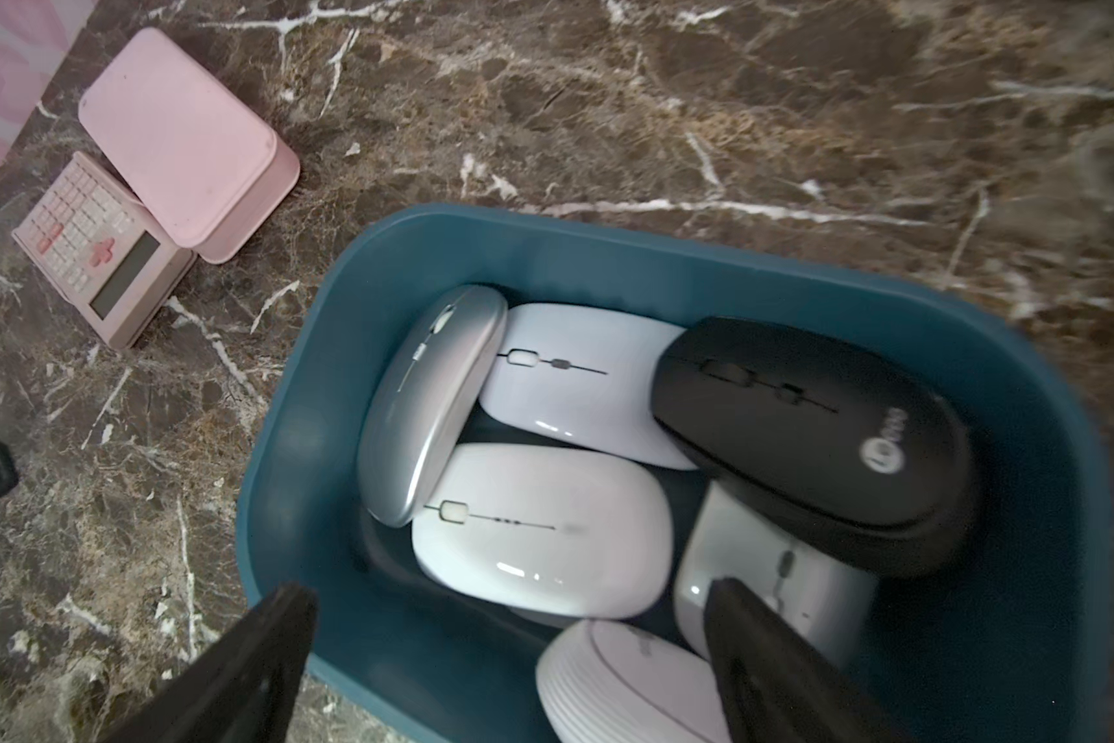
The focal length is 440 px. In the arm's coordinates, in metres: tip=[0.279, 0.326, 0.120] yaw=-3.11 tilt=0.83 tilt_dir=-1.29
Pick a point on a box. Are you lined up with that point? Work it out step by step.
Box: at (557, 244)
Where the gripper would land if it went straight down: (556, 572)
Gap right in the picture ≈ 0.009 m
Gap up in the picture ≈ 0.114 m
Picture right, in the arm's axes = (cos(yaw), sin(yaw)) = (cos(-3.11), sin(-3.11)) = (-1.000, -0.032)
Picture up, in the arm's axes = (-sin(yaw), cos(yaw)) = (0.032, -1.000)
Move = gap right × picture right + gap up × picture up = 0.009 × (-1.000, -0.032) + 0.114 × (0.032, -1.000) = (-0.005, -0.114) m
New position = tip + move = (0.279, 0.326) + (-0.005, -0.114) = (0.274, 0.212) m
Length of the move = √((-0.005)² + (-0.114)²) = 0.114 m
Lined up (within 0.02 m)? 0.114 ≥ 0.02, so no
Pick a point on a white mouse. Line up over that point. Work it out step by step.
White mouse: at (544, 527)
Where the gripper would land if it went straight down: (556, 572)
Gap right in the picture ≈ -0.004 m
Gap up in the picture ≈ 0.014 m
Picture right, in the arm's axes = (cos(yaw), sin(yaw)) = (cos(-3.11), sin(-3.11)) = (-1.000, -0.032)
Picture up, in the arm's axes = (-sin(yaw), cos(yaw)) = (0.032, -1.000)
Move = gap right × picture right + gap up × picture up = -0.004 × (-1.000, -0.032) + 0.014 × (0.032, -1.000) = (0.004, -0.014) m
New position = tip + move = (0.279, 0.326) + (0.004, -0.014) = (0.283, 0.312) m
Length of the move = √(0.004² + (-0.014)²) = 0.015 m
Lined up before the move (within 0.02 m)? 0.015 < 0.02, so yes
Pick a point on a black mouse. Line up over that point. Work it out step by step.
Black mouse: at (814, 433)
Where the gripper would land if it went straight down: (556, 572)
Gap right in the picture ≈ 0.085 m
Gap up in the picture ≈ 0.040 m
Picture right, in the arm's axes = (cos(yaw), sin(yaw)) = (cos(-3.11), sin(-3.11)) = (-1.000, -0.032)
Picture up, in the arm's axes = (-sin(yaw), cos(yaw)) = (0.032, -1.000)
Move = gap right × picture right + gap up × picture up = 0.085 × (-1.000, -0.032) + 0.040 × (0.032, -1.000) = (-0.084, -0.043) m
New position = tip + move = (0.279, 0.326) + (-0.084, -0.043) = (0.195, 0.283) m
Length of the move = √((-0.084)² + (-0.043)²) = 0.094 m
Lined up before the move (within 0.02 m)? 0.094 ≥ 0.02, so no
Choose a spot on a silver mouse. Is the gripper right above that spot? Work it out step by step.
Silver mouse: at (430, 400)
Where the gripper would land if it went straight down: (556, 572)
Gap right in the picture ≈ -0.052 m
Gap up in the picture ≈ 0.063 m
Picture right, in the arm's axes = (cos(yaw), sin(yaw)) = (cos(-3.11), sin(-3.11)) = (-1.000, -0.032)
Picture up, in the arm's axes = (-sin(yaw), cos(yaw)) = (0.032, -1.000)
Move = gap right × picture right + gap up × picture up = -0.052 × (-1.000, -0.032) + 0.063 × (0.032, -1.000) = (0.054, -0.061) m
New position = tip + move = (0.279, 0.326) + (0.054, -0.061) = (0.333, 0.265) m
Length of the move = √(0.054² + (-0.061)²) = 0.081 m
Lined up (within 0.02 m)? 0.081 ≥ 0.02, so no
